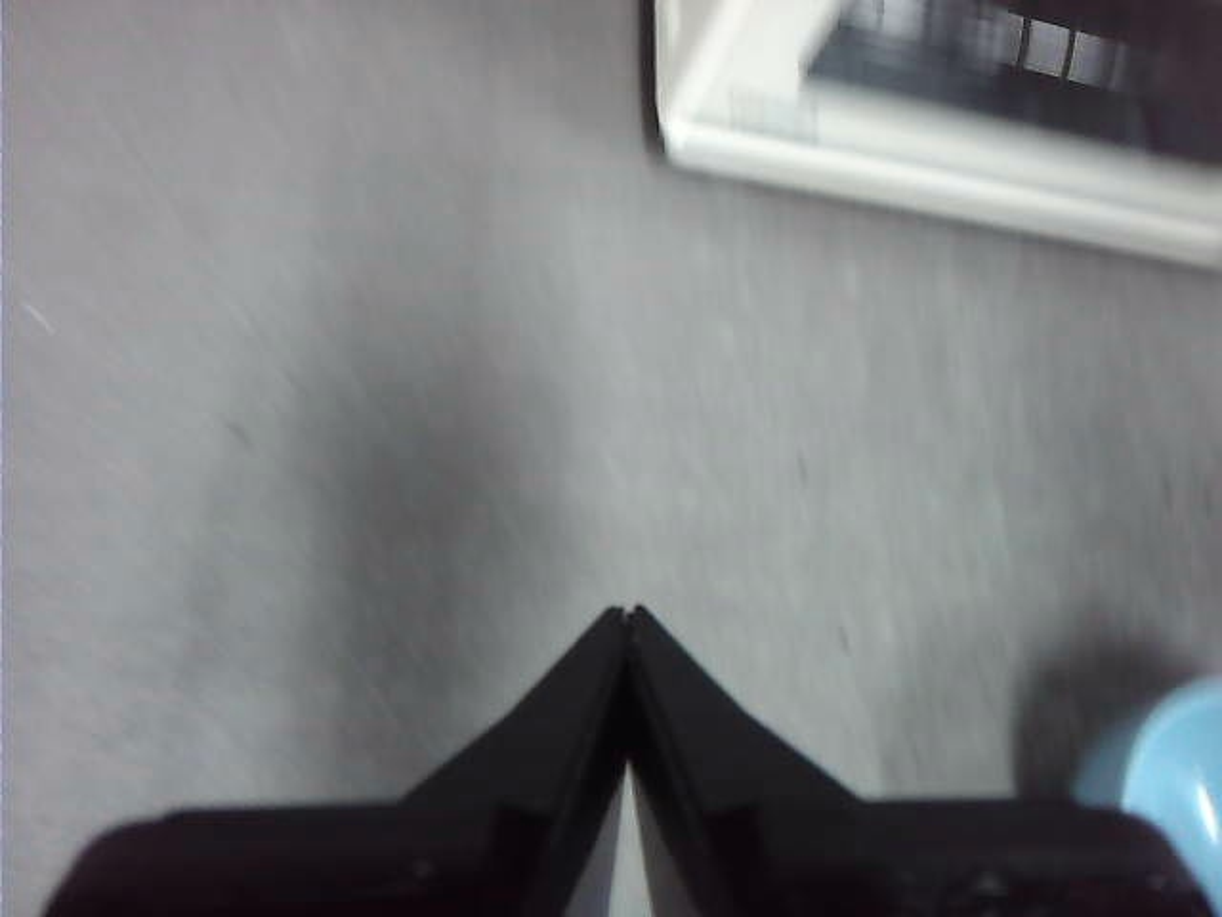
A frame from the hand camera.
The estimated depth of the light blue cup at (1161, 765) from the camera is 14.1 inches.
